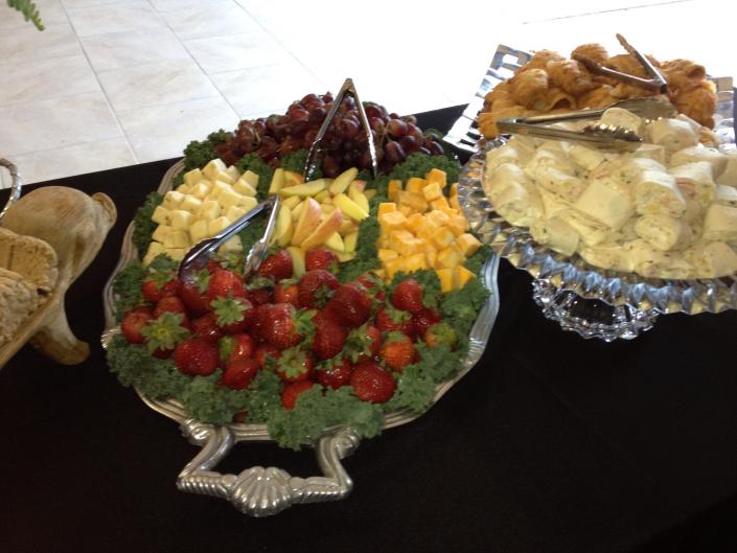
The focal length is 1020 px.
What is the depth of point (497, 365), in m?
1.134
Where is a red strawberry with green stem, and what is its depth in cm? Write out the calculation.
Position in the image: (196, 356)
Opposite edges: (174, 352), (219, 361)
Size in pixels = √((219 - 174)² + (361 - 352)²) = 46 px
Actual size ≈ 4.8 cm
Distance from the camera = focal length · actual size / size in pixels = 1020 · 4.8 / 46 = 106.4 cm
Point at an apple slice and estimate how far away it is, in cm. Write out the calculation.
Position in the image: (306, 221)
Opposite edges: (296, 245), (315, 201)
Size in pixels = √((315 - 296)² + (245 - 201)²) = 48 px
Actual size ≈ 5.9 cm
Distance from the camera = focal length · actual size / size in pixels = 1020 · 5.9 / 48 = 125.4 cm
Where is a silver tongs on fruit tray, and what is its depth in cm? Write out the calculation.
Position in the image: (228, 233)
Opposite edges: (178, 274), (280, 204)
Size in pixels = √((280 - 178)² + (274 - 204)²) = 124 px
Actual size ≈ 14.3 cm
Distance from the camera = focal length · actual size / size in pixels = 1020 · 14.3 / 124 = 117.6 cm
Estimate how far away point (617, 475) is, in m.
1.027
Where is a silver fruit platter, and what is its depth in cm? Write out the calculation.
Position in the image: (327, 447)
Opposite edges: (183, 435), (478, 360)
Size in pixels = √((478 - 183)² + (435 - 360)²) = 304 px
Actual size ≈ 29.6 cm
Distance from the camera = focal length · actual size / size in pixels = 1020 · 29.6 / 304 = 99.3 cm
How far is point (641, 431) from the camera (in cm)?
106.7
